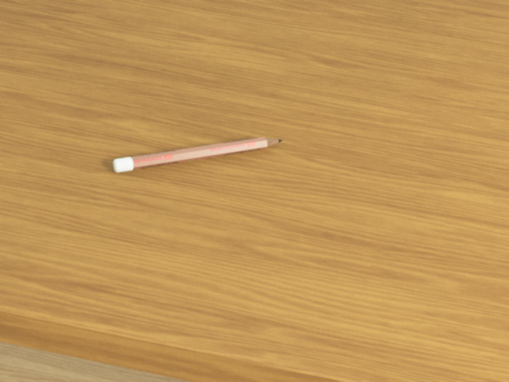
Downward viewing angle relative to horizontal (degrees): 39 degrees
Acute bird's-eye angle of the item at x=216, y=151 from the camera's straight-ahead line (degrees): 64 degrees
